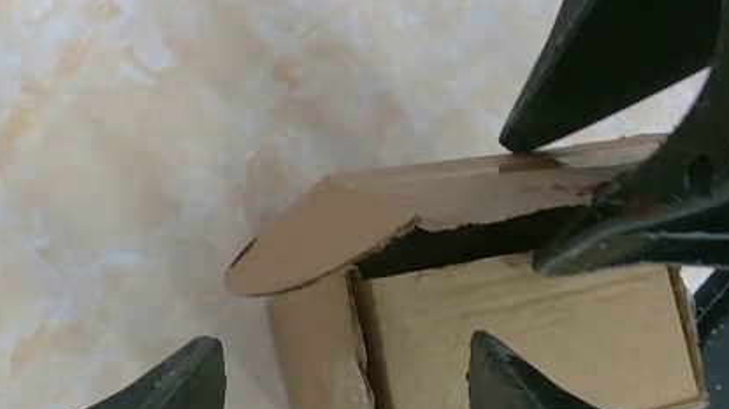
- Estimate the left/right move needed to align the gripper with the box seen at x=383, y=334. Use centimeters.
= 1.0 right
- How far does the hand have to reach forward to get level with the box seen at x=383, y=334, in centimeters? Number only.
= 1.9
